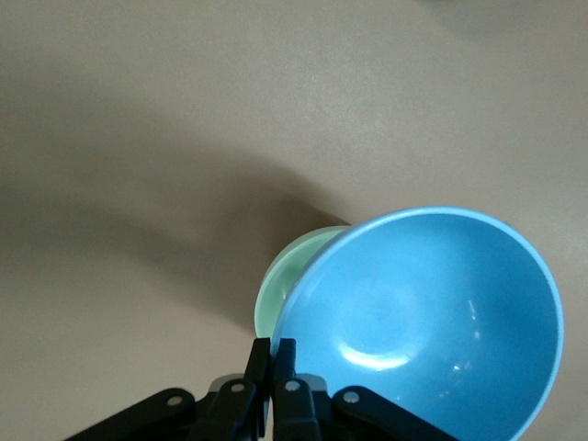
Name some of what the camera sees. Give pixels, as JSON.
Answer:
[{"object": "green bowl", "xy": [285, 281]}]

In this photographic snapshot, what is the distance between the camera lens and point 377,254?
0.162 meters

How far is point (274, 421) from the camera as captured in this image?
94 millimetres

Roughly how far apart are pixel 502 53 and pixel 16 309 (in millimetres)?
437

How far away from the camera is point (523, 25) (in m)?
0.280

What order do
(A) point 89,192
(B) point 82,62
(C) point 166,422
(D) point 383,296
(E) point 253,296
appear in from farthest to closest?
1. (E) point 253,296
2. (A) point 89,192
3. (B) point 82,62
4. (D) point 383,296
5. (C) point 166,422

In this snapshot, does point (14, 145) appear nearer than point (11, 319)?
Yes

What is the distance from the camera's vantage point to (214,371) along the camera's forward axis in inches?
13.01

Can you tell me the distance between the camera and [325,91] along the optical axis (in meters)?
0.269

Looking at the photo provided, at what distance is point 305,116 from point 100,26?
14.8 centimetres

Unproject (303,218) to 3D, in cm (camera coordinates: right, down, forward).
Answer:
(0.6, -0.5, 29.8)

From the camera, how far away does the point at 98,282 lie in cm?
28.4

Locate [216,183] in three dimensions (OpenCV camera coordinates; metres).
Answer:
(-0.062, -0.032, 0.276)

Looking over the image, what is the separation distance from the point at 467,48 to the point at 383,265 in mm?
216

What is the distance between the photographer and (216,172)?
273 millimetres

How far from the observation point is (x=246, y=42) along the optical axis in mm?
248

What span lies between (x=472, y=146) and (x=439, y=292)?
190mm
